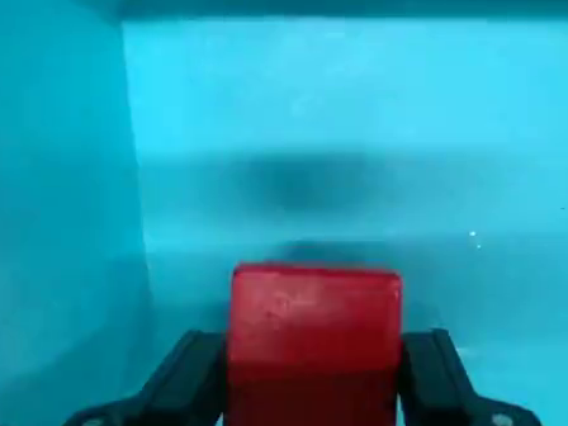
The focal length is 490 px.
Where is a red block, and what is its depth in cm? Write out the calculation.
Position in the image: (316, 351)
Edges: (225, 349), (401, 357)
Apparent span = sqrt((401 - 225)^2 + (357 - 349)^2) = 176 px
True span: about 4.5 cm
Depth = focal length * true span / apparent span = 490 * 4.5 / 176 = 12.5 cm
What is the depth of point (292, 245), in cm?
22.2
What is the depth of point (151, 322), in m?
0.226
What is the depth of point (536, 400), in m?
0.246
